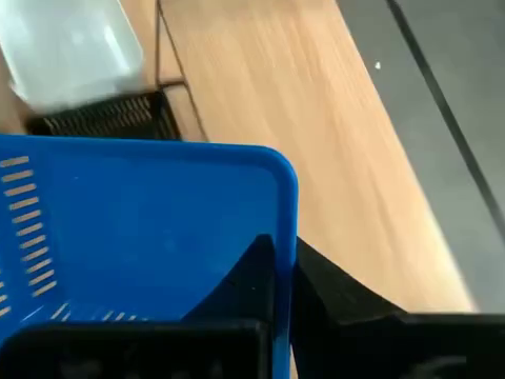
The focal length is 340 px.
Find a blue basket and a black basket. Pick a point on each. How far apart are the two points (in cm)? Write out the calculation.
Blue basket: at (66, 230), depth ≈ 16.6 cm
Black basket: at (129, 116), depth ≈ 42.4 cm
Gap in the image plane ≈ 12.5 cm
Depth gap = 42.4 - 16.6 = 25.8 cm
Straight-line distance = √(gap in the image plane² + depth gap²) = √(12.5² + 25.8²) = 28.7 cm
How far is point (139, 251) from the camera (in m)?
0.164
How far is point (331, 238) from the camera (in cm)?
30.7
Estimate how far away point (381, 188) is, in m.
0.334
